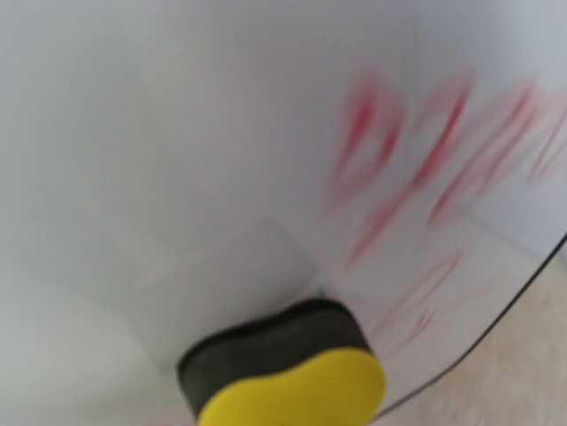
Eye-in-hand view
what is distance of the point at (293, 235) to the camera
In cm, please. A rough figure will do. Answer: 8 cm
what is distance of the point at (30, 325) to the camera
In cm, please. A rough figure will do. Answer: 7 cm
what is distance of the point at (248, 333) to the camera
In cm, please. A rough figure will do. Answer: 9 cm
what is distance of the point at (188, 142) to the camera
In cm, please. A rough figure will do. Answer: 6 cm
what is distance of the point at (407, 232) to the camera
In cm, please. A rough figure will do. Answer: 9 cm
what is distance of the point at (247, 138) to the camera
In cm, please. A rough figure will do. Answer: 6 cm
